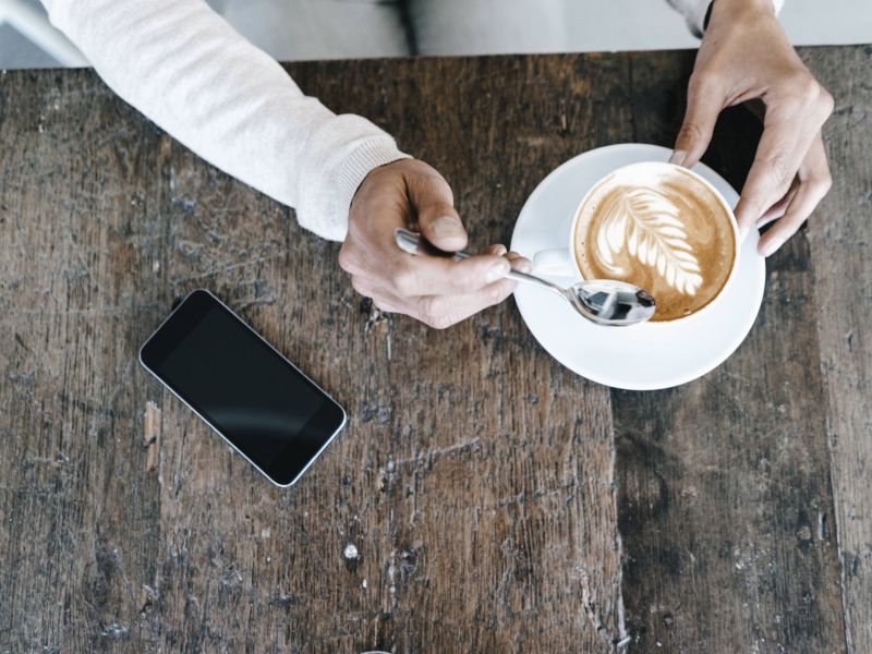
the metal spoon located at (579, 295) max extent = 15.0 centimeters.
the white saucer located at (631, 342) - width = 14.6 centimeters.
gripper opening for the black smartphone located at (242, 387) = 6.1 centimeters.
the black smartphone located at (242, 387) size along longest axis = 12.4 centimeters.
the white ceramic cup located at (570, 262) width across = 9.0 centimeters.
